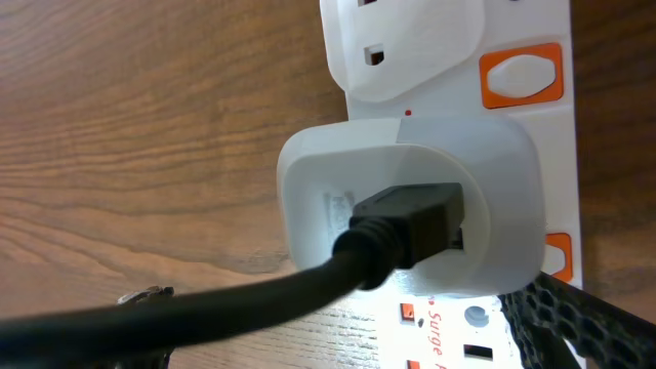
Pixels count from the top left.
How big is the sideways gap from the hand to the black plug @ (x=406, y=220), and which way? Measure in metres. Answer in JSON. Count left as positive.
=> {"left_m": -0.012}
